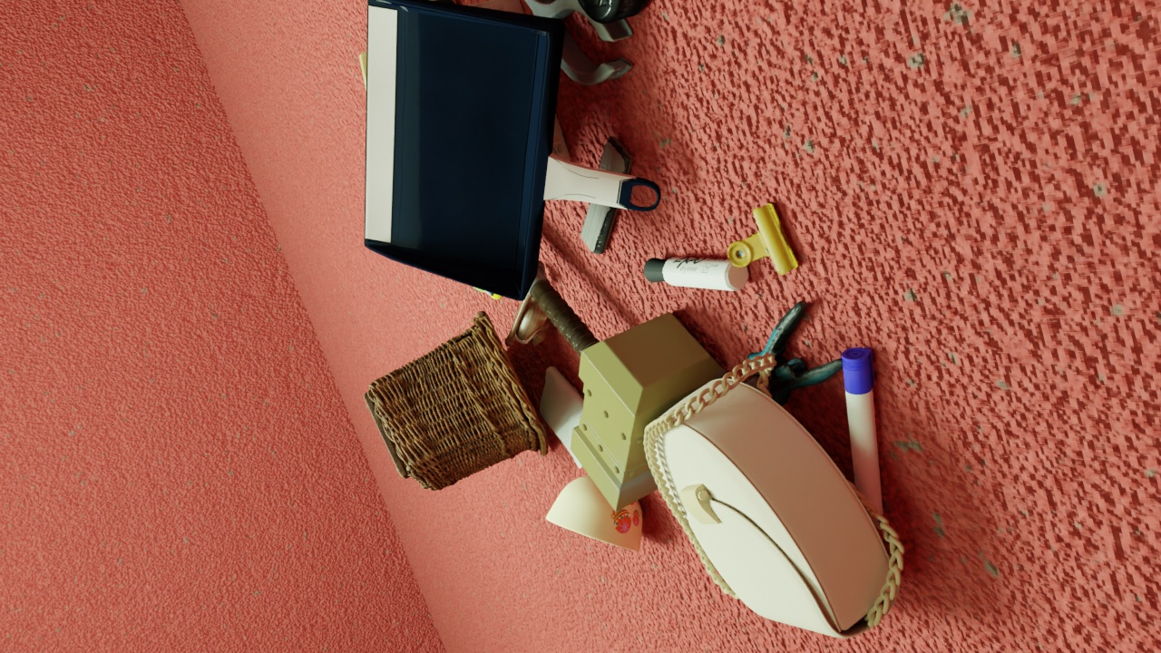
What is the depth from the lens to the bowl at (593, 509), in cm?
100.0
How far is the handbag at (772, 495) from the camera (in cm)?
67.4
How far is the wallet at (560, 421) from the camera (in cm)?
104.8
